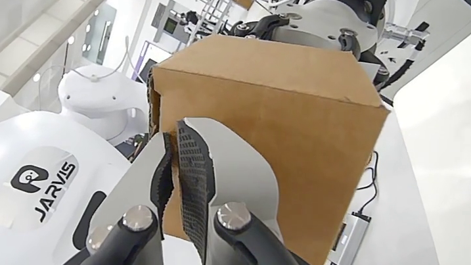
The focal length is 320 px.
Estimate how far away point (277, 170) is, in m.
0.114
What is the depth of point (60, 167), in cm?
34.3
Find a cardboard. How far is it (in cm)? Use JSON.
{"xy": [307, 107], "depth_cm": 10.1}
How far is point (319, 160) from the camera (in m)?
0.107
